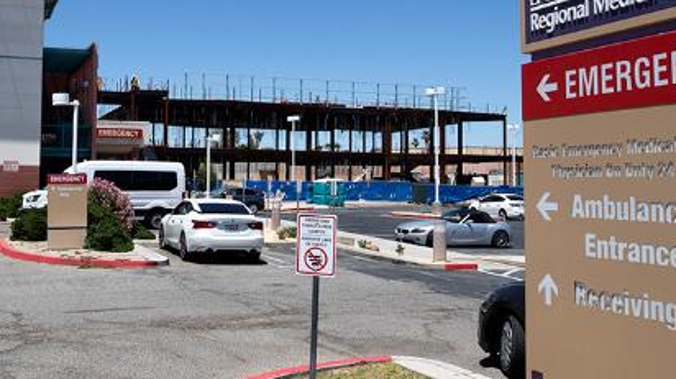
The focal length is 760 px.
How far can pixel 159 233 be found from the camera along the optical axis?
69.7ft

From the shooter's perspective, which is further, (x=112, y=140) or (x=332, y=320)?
(x=112, y=140)

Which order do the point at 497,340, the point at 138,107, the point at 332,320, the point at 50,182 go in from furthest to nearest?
the point at 138,107 → the point at 50,182 → the point at 332,320 → the point at 497,340

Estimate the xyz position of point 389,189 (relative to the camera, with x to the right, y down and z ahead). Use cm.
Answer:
(445, -2, 7017)

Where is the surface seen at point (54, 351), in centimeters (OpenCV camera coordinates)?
(-322, 187, 841)

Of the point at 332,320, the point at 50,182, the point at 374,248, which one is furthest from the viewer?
the point at 374,248

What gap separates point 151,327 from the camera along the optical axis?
10.1 meters

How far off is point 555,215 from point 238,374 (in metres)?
5.27

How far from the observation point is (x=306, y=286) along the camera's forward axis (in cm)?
1488

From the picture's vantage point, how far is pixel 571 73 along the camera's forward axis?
3.25 meters

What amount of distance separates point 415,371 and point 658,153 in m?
5.28

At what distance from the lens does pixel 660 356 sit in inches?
111

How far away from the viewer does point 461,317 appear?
12.0 metres

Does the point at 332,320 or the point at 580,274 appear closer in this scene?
the point at 580,274

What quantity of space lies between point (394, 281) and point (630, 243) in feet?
43.8

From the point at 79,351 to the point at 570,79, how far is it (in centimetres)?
691

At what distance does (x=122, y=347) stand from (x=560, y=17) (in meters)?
7.01

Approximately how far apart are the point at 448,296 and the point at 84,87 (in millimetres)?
36700

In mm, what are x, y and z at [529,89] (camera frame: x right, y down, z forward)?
(810, -435, 3455)

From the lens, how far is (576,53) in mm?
3210

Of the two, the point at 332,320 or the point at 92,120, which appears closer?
the point at 332,320

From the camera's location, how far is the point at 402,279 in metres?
16.5

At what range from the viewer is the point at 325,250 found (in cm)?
662
